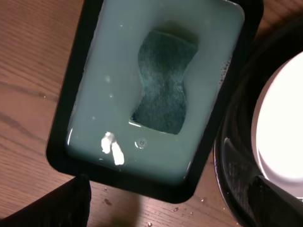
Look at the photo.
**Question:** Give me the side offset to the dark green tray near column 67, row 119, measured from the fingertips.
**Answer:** Left: 13.4cm.

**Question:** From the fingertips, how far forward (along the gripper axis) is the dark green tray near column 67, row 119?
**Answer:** About 16.5cm.

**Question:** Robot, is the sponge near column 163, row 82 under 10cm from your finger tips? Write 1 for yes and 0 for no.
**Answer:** 0

